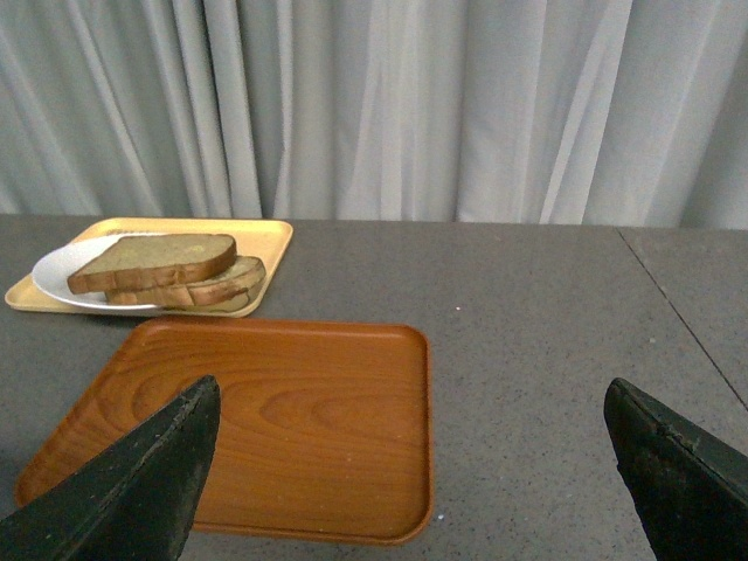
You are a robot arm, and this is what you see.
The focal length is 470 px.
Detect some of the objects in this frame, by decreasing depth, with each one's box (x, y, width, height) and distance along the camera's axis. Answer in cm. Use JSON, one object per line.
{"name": "yellow tray", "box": [5, 217, 288, 100], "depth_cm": 67.1}
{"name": "gray curtain", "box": [0, 0, 748, 228], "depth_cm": 58.1}
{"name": "white plate", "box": [32, 234, 127, 77], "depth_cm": 54.2}
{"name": "bread slice", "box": [106, 256, 159, 51], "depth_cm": 49.0}
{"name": "bread slice", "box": [68, 234, 168, 59], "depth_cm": 48.3}
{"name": "brown wooden tray", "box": [15, 317, 417, 228], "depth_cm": 38.3}

